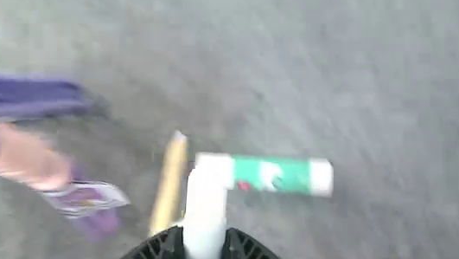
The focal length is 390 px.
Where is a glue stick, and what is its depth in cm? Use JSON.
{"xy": [283, 175], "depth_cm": 23.8}
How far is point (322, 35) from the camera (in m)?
0.27
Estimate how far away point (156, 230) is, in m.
0.24
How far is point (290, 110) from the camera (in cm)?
26.1
